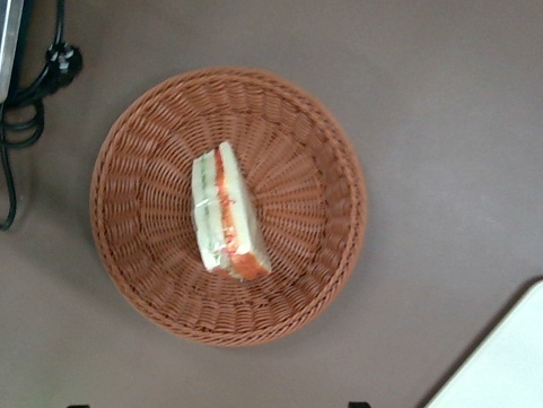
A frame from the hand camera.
Input: Check whether the width of the basket is under 20 inches.
Output: Yes.
